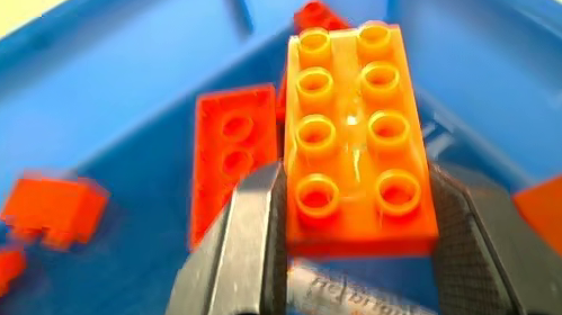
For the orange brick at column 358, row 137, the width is 3 centimetres.
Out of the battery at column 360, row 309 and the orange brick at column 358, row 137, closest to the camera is the orange brick.
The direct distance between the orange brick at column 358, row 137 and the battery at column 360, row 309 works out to 6 centimetres.
